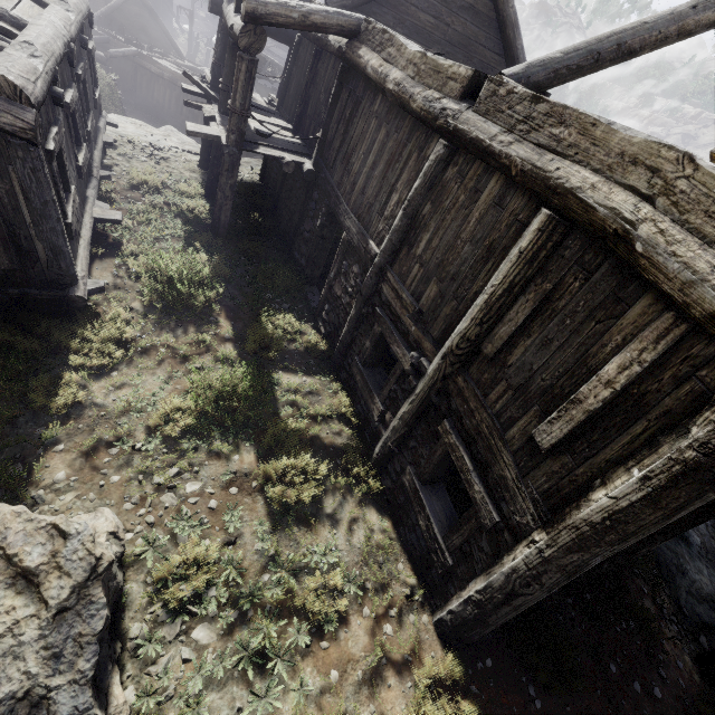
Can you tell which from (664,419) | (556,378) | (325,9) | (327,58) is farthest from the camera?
(327,58)

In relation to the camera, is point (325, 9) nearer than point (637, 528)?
No

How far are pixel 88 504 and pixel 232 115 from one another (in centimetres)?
818

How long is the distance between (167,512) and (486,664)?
4814 mm

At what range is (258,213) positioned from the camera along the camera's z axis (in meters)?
11.7

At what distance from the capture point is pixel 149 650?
3805mm

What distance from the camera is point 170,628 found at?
13.1 ft

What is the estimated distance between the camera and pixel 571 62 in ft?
16.3

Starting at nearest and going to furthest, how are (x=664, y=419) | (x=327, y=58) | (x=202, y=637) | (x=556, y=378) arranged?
(x=664, y=419) < (x=556, y=378) < (x=202, y=637) < (x=327, y=58)

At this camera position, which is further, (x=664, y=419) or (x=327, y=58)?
(x=327, y=58)

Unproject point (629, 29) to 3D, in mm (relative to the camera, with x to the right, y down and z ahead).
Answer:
(3793, -4572, 4984)

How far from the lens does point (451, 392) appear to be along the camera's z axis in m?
4.93

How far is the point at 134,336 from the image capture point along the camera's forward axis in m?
6.68

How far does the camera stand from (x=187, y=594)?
4.23 metres

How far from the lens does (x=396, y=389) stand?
598cm

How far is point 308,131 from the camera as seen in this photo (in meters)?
9.99

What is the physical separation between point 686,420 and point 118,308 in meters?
8.15

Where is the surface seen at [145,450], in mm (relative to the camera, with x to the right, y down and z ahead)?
(-3134, 1381, 5293)

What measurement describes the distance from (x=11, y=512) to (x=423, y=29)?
629 inches

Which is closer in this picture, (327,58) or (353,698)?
(353,698)

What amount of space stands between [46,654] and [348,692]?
10.2ft

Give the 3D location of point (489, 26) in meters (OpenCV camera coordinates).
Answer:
(4.60, -11.52, 12.43)

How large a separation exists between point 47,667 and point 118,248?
7990mm
